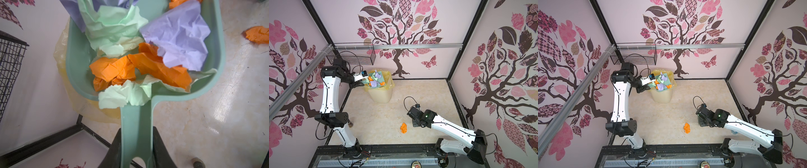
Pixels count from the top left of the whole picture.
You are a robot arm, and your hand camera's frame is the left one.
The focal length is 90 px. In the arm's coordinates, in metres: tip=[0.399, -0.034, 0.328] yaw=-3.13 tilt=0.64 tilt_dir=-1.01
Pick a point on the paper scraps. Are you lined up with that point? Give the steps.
Paper scraps: pixel (116, 29)
Spot straight below the gripper: (134, 134)
Gap right in the image ≈ -0.012 m
Gap up in the image ≈ 0.096 m
Image right, in the arm's axes = (cos(yaw), sin(yaw)) = (cos(-3.13), sin(-3.13)) = (-1.000, -0.012)
Image up, in the arm's axes = (-sin(yaw), cos(yaw)) = (0.012, -1.000)
Move = gap right * image right + gap up * image up = -0.012 * (-1.000, -0.012) + 0.096 * (0.012, -1.000) = (0.013, -0.096) m
Goal = tip + move = (0.399, -0.034) + (0.013, -0.096) = (0.412, -0.130) m
Distance to move = sqrt(0.013^2 + (-0.096)^2) = 0.097 m
Lined up (within 0.02 m)? 0.097 >= 0.02, so no
